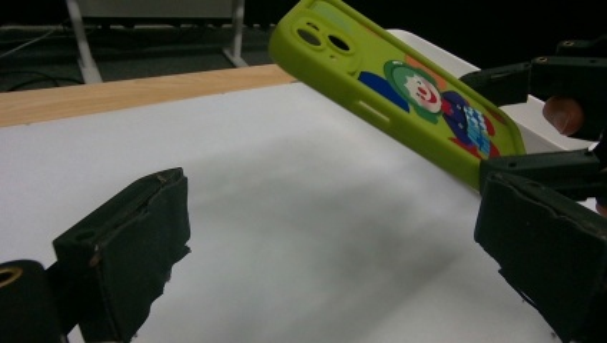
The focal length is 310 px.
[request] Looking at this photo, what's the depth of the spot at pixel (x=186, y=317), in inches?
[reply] Looks like 7.8 in.
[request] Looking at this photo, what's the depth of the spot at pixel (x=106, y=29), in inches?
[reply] Looks like 69.9 in.
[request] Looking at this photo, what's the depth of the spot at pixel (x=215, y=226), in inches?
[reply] Looks like 9.9 in.
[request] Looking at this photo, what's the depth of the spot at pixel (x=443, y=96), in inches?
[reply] Looks like 6.7 in.
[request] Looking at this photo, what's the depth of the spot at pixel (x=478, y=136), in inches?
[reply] Looks like 6.4 in.
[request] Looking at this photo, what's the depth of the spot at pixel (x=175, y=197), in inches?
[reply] Looks like 3.3 in.
